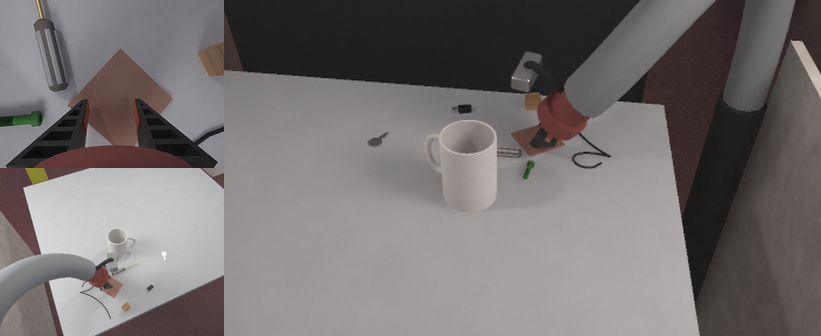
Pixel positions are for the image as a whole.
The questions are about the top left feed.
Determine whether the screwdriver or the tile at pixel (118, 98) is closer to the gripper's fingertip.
It's the tile.
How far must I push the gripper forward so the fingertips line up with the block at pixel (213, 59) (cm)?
Close to 3.3 cm.
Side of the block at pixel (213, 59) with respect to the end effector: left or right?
The block at pixel (213, 59)? right.
